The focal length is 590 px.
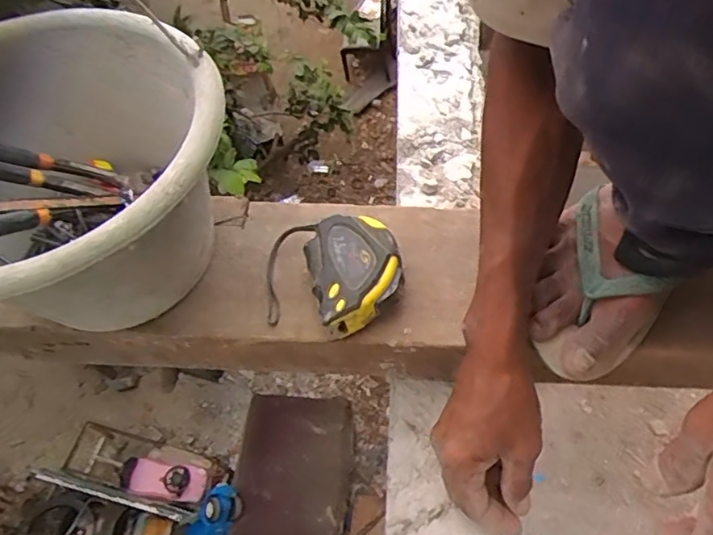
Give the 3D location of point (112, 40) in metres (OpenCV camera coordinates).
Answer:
(-0.207, -0.194, 0.515)

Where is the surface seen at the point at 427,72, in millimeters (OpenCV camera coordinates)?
(93, -252, 747)

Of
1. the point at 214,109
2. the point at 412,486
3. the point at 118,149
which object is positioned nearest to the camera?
the point at 214,109

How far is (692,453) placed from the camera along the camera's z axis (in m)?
0.296

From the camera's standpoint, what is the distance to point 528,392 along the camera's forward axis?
42.2 cm

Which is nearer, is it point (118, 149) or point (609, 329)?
point (609, 329)

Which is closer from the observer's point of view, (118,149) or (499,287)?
(499,287)

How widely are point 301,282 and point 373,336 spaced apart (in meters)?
0.085

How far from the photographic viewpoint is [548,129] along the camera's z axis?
0.403 m

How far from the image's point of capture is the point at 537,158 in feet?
1.344

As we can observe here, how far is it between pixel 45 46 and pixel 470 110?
1.488ft

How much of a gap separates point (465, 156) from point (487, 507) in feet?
1.272

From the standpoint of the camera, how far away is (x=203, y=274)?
1.719 feet

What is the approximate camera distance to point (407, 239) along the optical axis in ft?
1.719

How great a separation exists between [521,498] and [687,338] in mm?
186

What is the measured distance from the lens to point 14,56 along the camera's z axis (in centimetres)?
46.1

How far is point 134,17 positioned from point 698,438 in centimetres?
48.0

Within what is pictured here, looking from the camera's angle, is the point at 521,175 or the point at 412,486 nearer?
the point at 521,175

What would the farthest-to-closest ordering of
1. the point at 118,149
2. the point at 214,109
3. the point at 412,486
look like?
the point at 118,149
the point at 412,486
the point at 214,109

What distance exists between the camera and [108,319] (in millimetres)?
481

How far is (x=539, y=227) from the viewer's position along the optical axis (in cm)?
42.9

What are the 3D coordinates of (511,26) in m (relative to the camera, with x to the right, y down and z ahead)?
(0.096, -0.148, 0.351)

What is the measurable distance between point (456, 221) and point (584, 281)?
0.437 ft
